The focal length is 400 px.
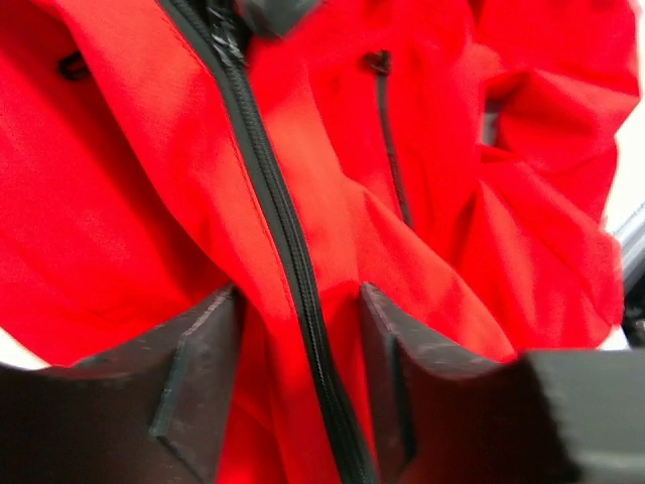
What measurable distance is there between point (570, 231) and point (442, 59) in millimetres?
130

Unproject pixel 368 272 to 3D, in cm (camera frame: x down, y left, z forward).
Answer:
(1.1, -2.2, 16.4)

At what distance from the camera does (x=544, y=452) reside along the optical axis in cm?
2.9

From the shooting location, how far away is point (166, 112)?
0.120 metres

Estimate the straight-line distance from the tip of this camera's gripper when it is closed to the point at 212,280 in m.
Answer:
0.052

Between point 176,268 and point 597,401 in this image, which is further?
point 176,268

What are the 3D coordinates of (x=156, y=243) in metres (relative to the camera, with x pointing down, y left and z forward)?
(-0.001, 0.070, 0.174)

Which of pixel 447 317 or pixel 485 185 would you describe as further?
pixel 485 185

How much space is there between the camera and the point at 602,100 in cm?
26.6

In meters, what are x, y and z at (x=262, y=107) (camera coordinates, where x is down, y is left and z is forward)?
(-0.046, 0.017, 0.132)

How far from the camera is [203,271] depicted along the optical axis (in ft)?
0.594

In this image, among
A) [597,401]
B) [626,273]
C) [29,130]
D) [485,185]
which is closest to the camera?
[597,401]

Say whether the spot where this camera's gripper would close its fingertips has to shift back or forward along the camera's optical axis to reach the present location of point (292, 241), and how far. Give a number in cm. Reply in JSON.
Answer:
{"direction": "back", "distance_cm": 2.6}

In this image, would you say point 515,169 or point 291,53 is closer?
point 291,53

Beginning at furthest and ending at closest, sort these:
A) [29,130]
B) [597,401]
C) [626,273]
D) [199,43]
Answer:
[626,273], [29,130], [199,43], [597,401]

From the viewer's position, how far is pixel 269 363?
0.405 feet

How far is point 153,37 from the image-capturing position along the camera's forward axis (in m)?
0.118

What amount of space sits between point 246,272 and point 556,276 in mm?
198

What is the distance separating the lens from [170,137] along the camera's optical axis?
121 millimetres

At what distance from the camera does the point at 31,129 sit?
160 millimetres

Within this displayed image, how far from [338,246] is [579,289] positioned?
6.83 inches

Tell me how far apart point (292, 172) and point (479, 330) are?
4.30 inches

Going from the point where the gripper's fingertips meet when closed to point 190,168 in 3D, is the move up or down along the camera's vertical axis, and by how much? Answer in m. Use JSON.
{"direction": "up", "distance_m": 0.041}

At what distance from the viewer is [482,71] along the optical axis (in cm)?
25.9

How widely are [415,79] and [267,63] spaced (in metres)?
0.138

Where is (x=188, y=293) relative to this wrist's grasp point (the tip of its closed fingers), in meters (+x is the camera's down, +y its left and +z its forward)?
(0.005, 0.051, 0.028)

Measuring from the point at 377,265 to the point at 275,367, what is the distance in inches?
2.63
